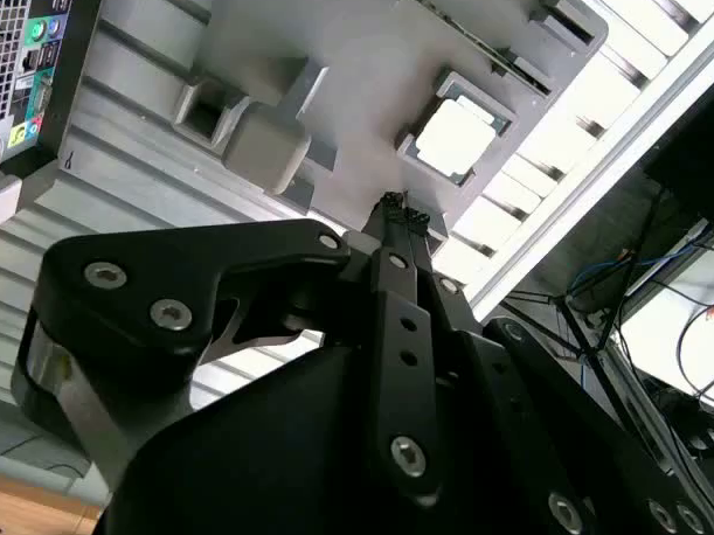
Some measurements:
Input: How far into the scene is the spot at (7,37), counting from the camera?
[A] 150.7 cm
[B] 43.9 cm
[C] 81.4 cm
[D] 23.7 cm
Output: [D] 23.7 cm
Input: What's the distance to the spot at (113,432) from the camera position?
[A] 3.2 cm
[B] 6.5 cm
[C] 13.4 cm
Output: [B] 6.5 cm
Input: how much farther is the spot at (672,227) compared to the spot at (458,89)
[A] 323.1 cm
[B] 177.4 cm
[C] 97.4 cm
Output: [C] 97.4 cm
